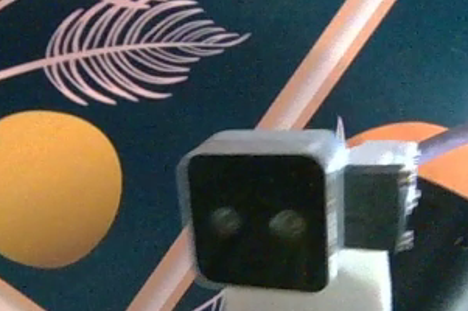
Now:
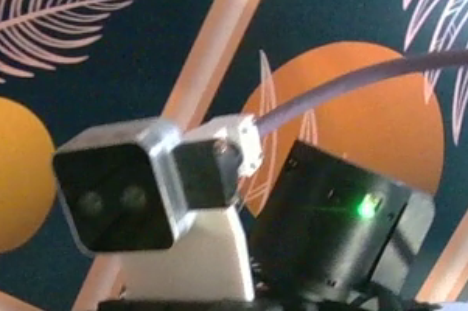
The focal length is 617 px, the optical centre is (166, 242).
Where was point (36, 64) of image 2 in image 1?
[120, 93]
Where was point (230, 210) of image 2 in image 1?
moved
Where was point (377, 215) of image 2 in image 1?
moved
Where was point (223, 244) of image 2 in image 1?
moved
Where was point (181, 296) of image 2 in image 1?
moved
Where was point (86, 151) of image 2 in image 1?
moved
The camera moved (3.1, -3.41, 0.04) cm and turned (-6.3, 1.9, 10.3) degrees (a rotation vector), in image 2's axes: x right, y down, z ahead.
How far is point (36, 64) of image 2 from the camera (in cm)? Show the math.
Match in image 1: (120, 93)
Lens distortion: small
With the camera's turn undone = (120, 93) rotated by (6.3, -1.9, -10.3) degrees = (64, 32)
Parallax in y = 32 - 64 = -32 px
Pixels from centre = 32 - 242 = -210 px
Depth = (focal length * move down - pixels from centre * move ahead) / parallax = (617 * (-3.41) - (-210) * 0.04) / (-32) = (-2103.97 - (-8.4)) / (-32) = -2095.57 / (-32) = 65.5 cm
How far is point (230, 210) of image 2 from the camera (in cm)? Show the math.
Match in image 1: it moved, so can't triangulate
Depth ≈ 21.1 cm
